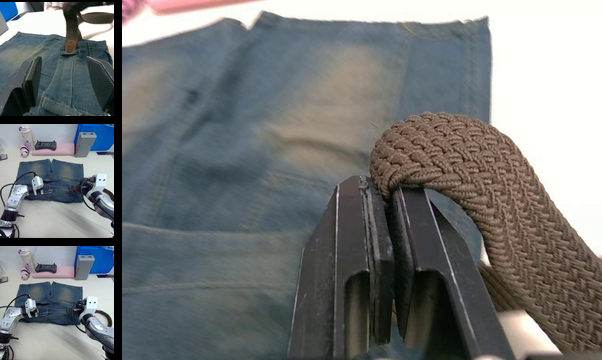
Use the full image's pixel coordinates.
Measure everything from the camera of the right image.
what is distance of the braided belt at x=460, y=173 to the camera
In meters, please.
It's 0.076 m away.
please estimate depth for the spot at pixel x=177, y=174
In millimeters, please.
I'd estimate 246 mm.
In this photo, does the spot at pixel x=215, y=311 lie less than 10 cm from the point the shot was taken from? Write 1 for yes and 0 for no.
0
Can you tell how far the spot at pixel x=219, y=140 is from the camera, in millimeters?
Approximately 260 mm.
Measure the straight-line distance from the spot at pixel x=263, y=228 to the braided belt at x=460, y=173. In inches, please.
About 6.5 in, straight-line.
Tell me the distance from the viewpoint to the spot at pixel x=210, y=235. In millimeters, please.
Close to 208 mm.
